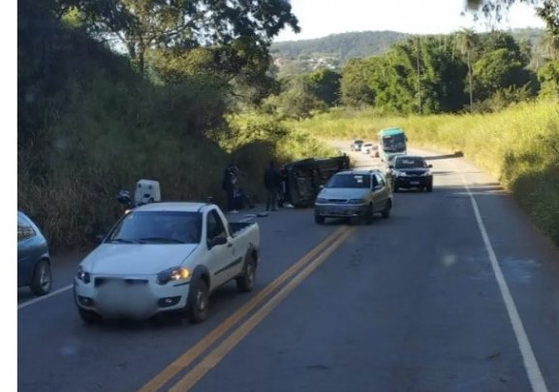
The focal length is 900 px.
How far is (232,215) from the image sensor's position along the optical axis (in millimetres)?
29417

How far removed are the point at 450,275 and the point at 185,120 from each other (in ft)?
60.4

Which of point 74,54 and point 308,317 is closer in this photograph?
point 308,317

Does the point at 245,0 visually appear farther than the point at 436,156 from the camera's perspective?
No

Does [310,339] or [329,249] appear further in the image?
[329,249]

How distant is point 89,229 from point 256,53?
21.6 meters

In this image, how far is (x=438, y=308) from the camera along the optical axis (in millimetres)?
12345

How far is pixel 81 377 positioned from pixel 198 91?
1002 inches

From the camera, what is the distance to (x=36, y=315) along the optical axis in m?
11.8

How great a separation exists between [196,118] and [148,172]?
734cm

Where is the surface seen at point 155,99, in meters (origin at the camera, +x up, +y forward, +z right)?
(3.42, 31.71, -4.40)

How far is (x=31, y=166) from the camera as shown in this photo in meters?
22.4

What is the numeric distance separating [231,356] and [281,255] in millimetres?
9253

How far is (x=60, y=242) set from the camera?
19598mm

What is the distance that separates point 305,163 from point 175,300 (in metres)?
23.1

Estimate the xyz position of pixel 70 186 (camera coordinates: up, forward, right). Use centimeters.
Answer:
(22, 2080, -489)

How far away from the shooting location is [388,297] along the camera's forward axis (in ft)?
43.4

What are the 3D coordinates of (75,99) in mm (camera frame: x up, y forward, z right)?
(2982, 27575, -6322)

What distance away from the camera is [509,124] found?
166 ft

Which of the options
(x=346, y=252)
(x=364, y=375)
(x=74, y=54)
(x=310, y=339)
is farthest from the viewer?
(x=74, y=54)

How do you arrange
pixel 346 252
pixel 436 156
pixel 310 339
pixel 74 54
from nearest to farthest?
pixel 310 339 < pixel 346 252 < pixel 74 54 < pixel 436 156

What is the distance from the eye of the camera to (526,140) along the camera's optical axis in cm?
3805

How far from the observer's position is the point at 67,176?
21592mm
